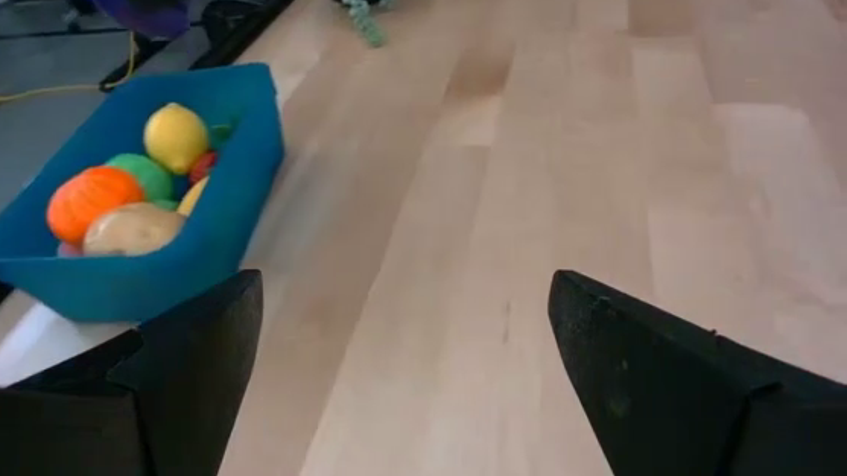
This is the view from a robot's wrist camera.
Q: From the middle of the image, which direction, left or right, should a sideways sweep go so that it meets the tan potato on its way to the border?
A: left
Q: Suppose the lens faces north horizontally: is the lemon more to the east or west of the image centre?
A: west
